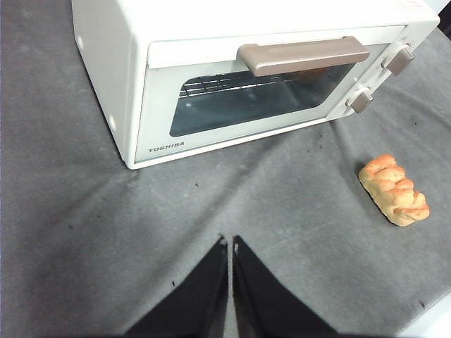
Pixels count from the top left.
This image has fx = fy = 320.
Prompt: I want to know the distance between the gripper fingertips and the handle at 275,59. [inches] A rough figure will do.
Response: Estimated at 7 inches.

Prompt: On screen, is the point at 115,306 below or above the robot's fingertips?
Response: The point at 115,306 appears below the robot's fingertips in the photo.

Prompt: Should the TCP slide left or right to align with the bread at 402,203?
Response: Going by the photo, right.

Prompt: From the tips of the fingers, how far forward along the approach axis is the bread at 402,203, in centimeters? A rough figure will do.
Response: That'd be 28 centimeters.

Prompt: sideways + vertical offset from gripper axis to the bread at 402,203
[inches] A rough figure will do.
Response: Shift 9 inches to the right and 5 inches down.

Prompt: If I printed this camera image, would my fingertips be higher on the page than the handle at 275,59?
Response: No.

